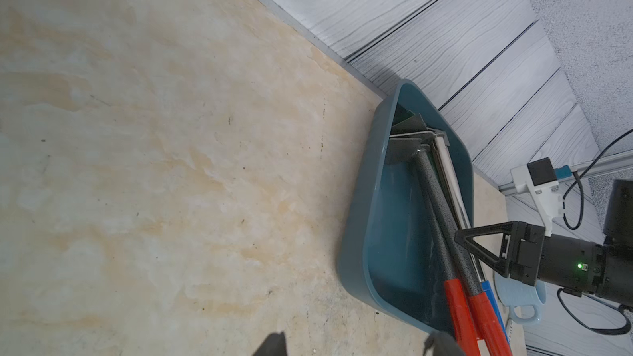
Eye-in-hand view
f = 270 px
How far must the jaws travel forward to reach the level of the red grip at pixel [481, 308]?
Estimated 190 millimetres.

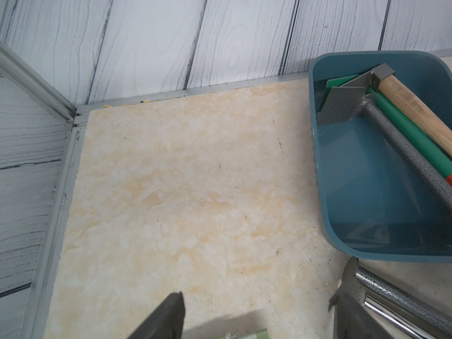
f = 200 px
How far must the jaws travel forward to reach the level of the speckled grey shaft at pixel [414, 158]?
Estimated 212 millimetres.

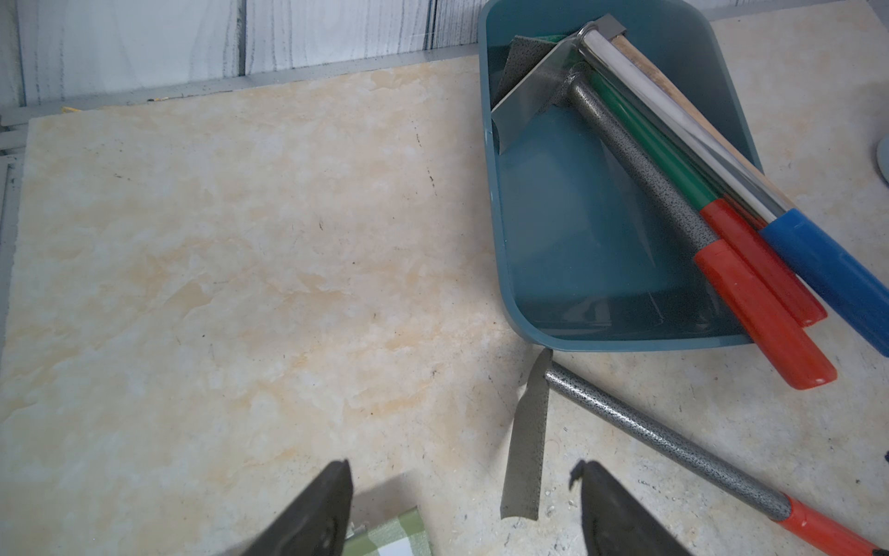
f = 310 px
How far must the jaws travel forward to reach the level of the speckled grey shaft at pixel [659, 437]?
Estimated 116 millimetres.

